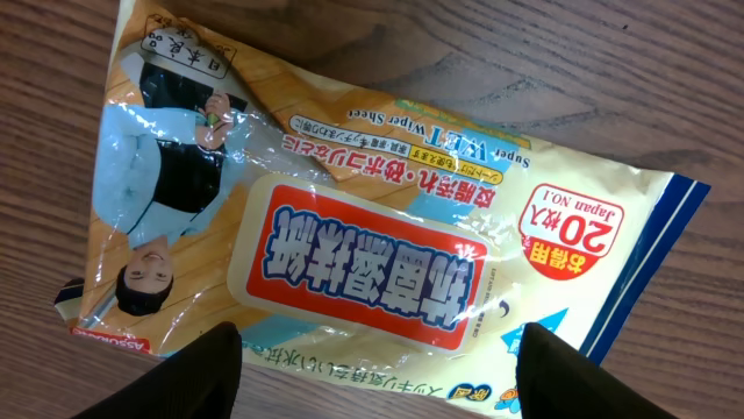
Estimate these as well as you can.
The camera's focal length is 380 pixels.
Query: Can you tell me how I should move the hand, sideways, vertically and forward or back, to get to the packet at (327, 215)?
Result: Left by 1.6cm, up by 1.0cm and forward by 5.2cm.
